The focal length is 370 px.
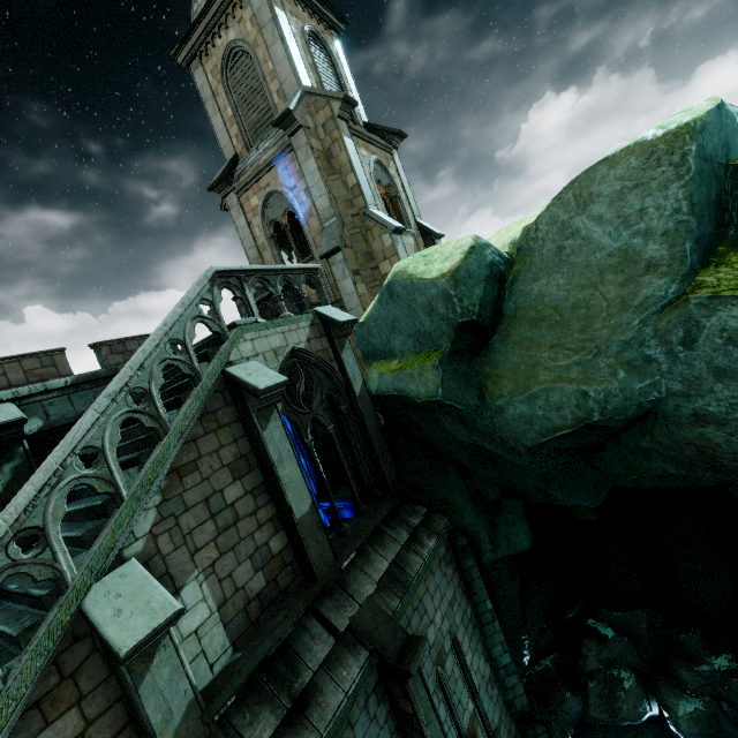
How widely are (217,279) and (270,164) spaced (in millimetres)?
8702

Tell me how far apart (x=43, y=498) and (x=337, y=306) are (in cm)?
1053

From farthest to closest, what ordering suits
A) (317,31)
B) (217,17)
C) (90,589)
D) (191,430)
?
(317,31), (217,17), (191,430), (90,589)

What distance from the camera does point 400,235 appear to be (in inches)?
535

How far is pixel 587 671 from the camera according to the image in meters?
16.3

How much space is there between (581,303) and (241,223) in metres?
14.7

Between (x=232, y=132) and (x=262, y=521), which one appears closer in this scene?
(x=262, y=521)

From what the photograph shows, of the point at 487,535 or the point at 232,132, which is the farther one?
the point at 232,132

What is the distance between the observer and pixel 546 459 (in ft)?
17.9

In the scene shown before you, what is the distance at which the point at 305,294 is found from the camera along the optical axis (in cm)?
955

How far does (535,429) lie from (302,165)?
12.6 metres

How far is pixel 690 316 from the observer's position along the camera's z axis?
11.4 feet

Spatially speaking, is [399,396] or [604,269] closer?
[604,269]

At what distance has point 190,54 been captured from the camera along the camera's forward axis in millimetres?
15555

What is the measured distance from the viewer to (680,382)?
12.1ft

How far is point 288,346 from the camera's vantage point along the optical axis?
8547 mm

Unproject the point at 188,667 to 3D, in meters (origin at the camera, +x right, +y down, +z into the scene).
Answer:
(-2.49, 4.11, 5.09)

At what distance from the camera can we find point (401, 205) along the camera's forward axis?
1595 cm

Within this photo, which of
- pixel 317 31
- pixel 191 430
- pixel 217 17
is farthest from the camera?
pixel 317 31

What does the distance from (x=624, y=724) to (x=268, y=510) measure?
20341mm

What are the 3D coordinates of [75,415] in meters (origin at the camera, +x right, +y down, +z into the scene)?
(-5.60, 0.89, 7.05)

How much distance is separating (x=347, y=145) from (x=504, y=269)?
425 inches

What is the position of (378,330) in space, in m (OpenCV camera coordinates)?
(0.19, -0.75, 7.14)
